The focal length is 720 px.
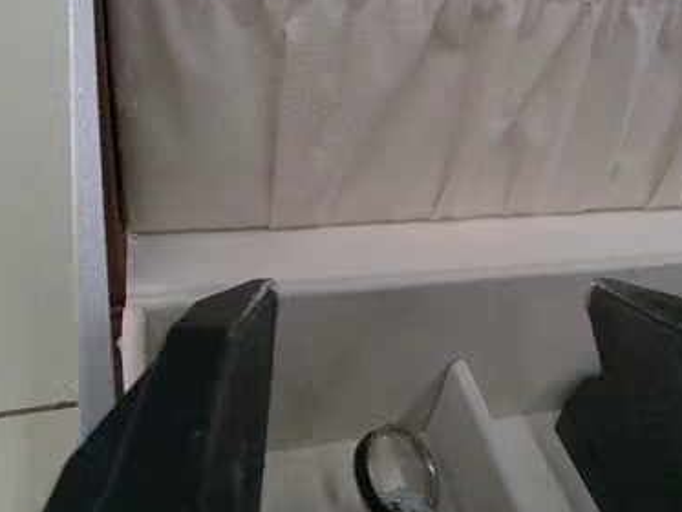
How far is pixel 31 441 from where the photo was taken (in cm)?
17.0

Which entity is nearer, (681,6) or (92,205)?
(92,205)

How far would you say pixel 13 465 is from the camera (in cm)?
16.5

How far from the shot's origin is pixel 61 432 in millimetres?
172

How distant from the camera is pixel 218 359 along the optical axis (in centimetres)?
7.1

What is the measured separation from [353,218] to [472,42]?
4.4cm

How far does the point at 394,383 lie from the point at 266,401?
72 millimetres

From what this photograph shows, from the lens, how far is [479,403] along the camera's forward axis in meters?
0.154

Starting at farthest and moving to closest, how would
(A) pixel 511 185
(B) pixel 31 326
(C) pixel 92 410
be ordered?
1. (B) pixel 31 326
2. (A) pixel 511 185
3. (C) pixel 92 410

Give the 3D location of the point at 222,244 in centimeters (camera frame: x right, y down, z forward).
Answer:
(-2.4, -0.3, 14.9)

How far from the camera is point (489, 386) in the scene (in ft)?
0.543

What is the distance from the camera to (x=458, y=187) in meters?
0.159

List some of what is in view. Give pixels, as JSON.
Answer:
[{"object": "ring", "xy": [366, 478]}]

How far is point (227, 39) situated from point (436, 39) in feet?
0.134

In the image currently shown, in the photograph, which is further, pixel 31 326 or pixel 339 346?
pixel 31 326

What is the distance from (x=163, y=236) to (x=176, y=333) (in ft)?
0.253

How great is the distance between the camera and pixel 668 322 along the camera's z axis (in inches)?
3.01

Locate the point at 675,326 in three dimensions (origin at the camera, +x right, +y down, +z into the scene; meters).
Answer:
(0.035, 0.007, 0.075)
